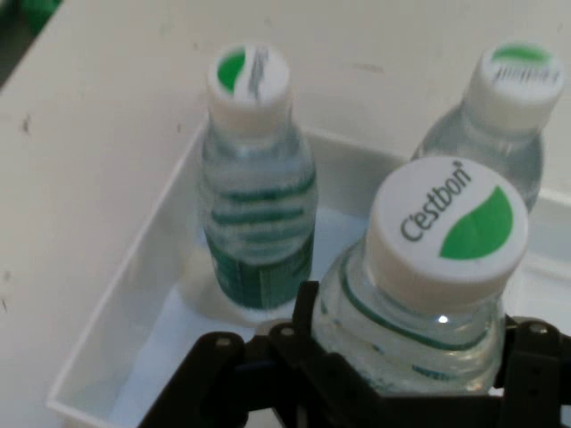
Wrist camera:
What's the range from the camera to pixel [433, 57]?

Approx. 49 centimetres

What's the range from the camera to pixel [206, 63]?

Approx. 49 centimetres

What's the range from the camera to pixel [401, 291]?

Approx. 12 centimetres

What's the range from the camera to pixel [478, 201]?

Approx. 12 centimetres

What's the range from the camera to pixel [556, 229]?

Approx. 33 centimetres

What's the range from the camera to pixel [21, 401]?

Approx. 34 centimetres

